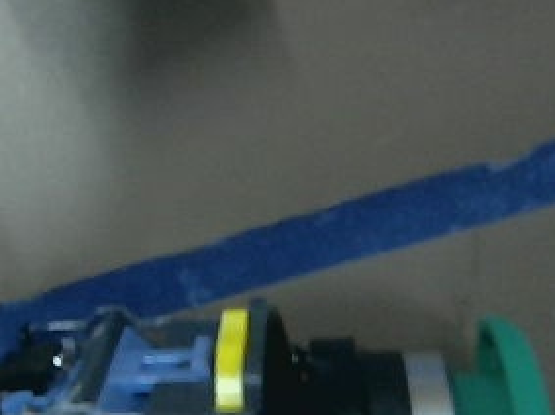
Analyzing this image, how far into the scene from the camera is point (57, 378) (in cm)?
12.8

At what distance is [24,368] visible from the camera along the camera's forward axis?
13.2 cm

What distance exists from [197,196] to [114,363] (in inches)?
1.16

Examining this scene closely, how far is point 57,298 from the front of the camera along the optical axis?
0.146m

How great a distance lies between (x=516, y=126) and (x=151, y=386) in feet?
0.217

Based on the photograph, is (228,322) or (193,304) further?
(193,304)

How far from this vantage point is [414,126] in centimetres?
13.9

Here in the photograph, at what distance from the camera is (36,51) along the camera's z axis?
132mm

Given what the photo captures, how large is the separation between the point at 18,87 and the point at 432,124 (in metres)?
0.063

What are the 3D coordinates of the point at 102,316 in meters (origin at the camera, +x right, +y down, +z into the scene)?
(-0.027, 0.017, 0.142)

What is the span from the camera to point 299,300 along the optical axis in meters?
0.148

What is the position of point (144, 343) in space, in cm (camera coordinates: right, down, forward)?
(-1.9, 2.0, 13.3)

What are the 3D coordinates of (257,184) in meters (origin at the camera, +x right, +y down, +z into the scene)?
(-0.003, -0.004, 0.141)

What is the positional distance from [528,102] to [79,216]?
7.0 centimetres

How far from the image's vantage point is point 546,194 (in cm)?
14.4

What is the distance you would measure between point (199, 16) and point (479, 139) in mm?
46

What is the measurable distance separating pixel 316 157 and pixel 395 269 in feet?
0.073

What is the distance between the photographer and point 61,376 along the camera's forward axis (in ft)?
0.422

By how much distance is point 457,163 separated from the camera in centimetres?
14.2
